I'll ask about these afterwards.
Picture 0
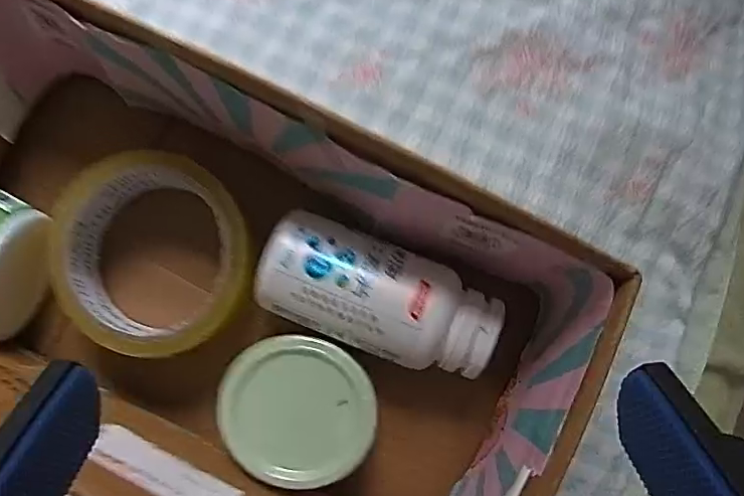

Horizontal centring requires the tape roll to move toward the right.
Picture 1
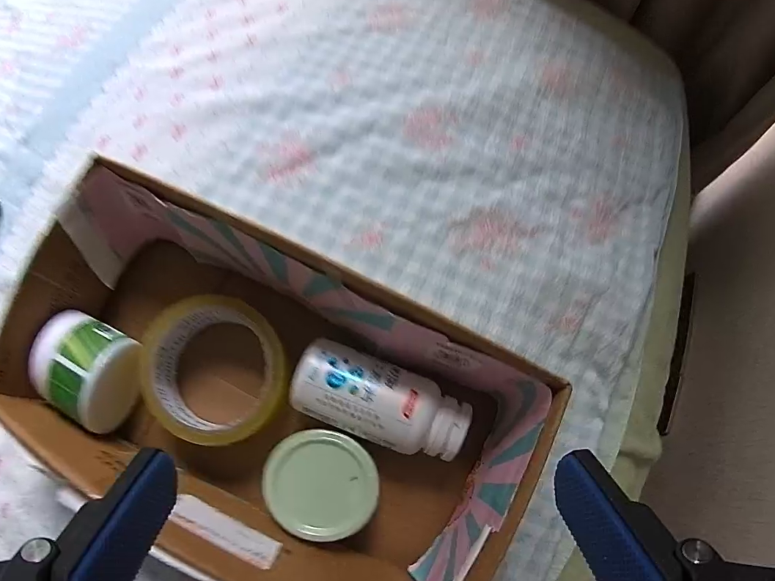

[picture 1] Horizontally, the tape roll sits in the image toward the left.
